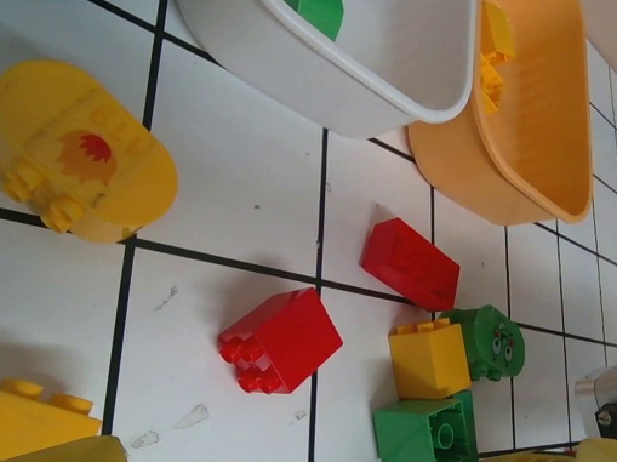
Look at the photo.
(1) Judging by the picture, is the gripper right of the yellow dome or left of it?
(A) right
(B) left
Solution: A
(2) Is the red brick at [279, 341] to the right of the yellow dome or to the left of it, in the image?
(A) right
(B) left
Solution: A
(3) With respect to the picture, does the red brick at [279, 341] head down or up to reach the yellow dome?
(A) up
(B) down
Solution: A
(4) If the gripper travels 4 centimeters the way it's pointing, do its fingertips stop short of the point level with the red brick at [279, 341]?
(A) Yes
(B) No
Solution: A
